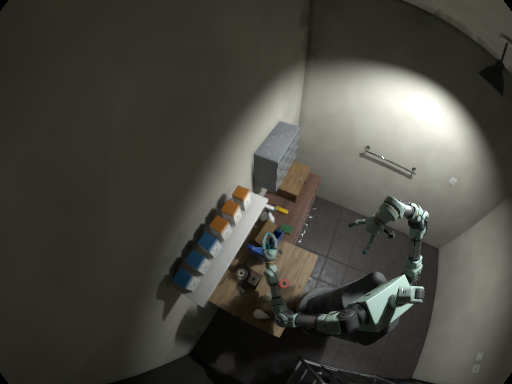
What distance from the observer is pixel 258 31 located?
0.61 m

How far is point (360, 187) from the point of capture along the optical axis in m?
2.06

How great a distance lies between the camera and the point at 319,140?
1891 mm

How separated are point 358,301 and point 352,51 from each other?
1.67 meters

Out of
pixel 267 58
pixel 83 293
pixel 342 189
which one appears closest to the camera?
pixel 83 293

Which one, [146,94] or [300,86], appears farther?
[300,86]

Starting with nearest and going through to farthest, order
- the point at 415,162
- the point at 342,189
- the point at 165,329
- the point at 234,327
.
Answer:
the point at 165,329 < the point at 415,162 < the point at 234,327 < the point at 342,189

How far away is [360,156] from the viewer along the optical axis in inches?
69.04

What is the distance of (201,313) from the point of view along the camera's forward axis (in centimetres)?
132.1

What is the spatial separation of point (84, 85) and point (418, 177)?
7.923ft

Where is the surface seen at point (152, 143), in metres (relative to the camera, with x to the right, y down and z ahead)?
(-0.277, -0.130, 0.443)

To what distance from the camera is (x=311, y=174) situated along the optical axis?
70.70 inches

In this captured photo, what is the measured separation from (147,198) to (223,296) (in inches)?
35.76

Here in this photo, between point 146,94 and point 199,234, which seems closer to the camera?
point 146,94

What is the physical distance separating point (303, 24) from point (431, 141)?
1.48m

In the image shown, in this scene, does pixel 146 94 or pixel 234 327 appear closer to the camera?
pixel 146 94

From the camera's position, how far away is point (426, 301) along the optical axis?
1.51 meters

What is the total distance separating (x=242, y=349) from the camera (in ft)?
4.93

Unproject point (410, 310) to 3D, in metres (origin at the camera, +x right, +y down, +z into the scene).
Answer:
(1.996, 1.531, 1.505)

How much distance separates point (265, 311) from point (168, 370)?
38.95 inches

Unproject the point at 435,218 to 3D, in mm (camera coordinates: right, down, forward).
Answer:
(2327, 344, 1643)

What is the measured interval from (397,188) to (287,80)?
1.70 m

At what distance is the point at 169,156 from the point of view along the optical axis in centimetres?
52.1
